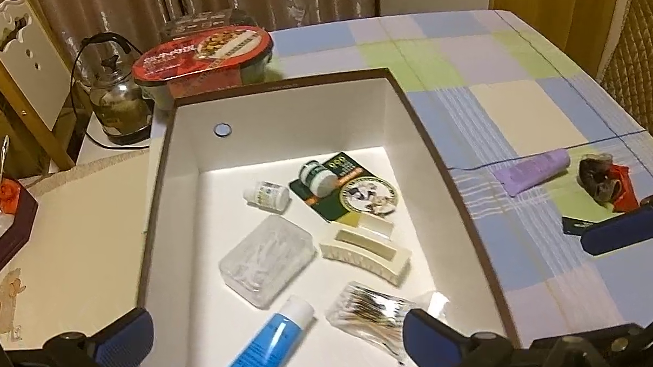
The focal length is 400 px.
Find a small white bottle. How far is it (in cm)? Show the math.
Location: (267, 195)
Edges: (244, 190), (290, 202)
Size in the image = √((290 - 244)² + (202 - 190)²) = 48 px
True size ≈ 5.3 cm
Depth = focal length · true size / size in the image = 400 · 5.3 / 48 = 44.2 cm
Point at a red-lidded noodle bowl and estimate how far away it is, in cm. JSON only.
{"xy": [205, 54], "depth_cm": 53.0}
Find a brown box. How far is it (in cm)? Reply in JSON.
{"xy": [465, 217], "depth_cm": 27.8}
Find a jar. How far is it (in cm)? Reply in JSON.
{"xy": [317, 179], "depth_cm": 43.6}
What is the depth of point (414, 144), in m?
0.368
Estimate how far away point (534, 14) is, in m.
0.789
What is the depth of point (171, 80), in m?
0.507
